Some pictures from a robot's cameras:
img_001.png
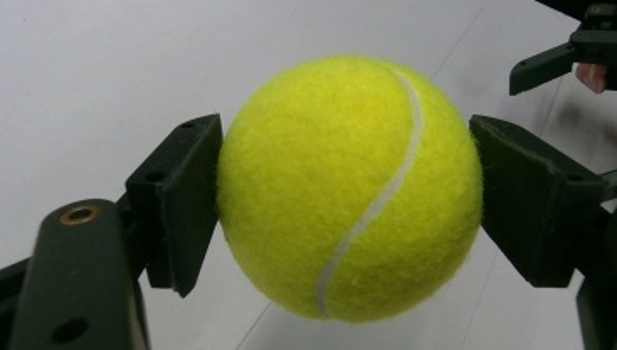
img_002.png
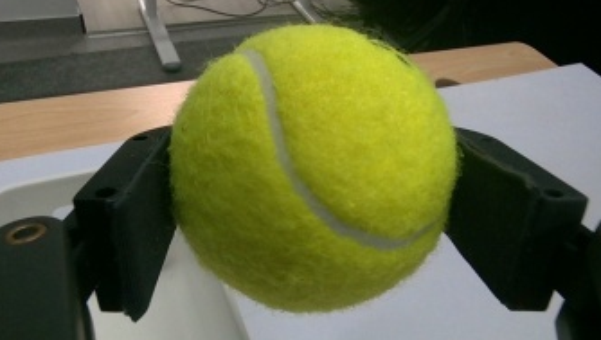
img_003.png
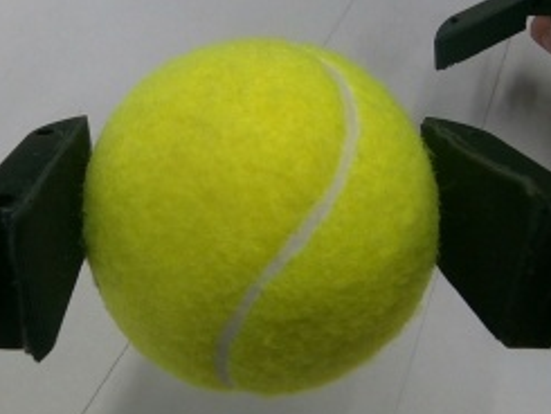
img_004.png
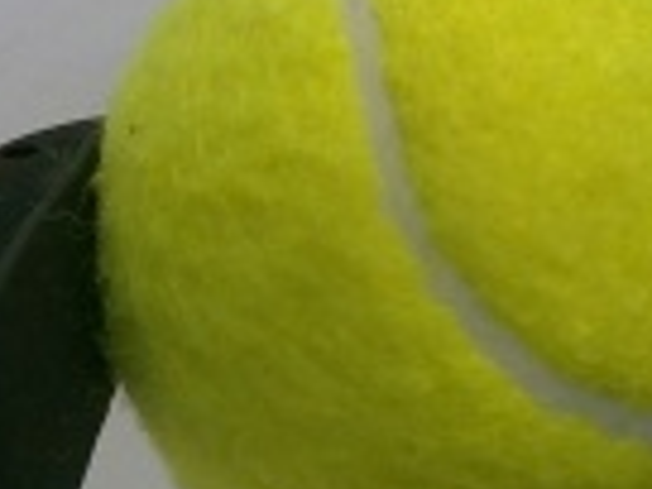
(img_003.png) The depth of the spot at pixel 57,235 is 8cm.
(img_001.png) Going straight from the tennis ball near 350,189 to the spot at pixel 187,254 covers 4cm.
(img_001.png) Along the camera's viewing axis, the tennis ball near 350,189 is 8cm out.
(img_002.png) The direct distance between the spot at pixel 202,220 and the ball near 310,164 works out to 3cm.
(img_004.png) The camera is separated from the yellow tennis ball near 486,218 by 7cm.
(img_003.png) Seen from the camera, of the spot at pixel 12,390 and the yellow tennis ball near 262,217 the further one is the spot at pixel 12,390.
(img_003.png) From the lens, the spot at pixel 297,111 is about 8cm away.
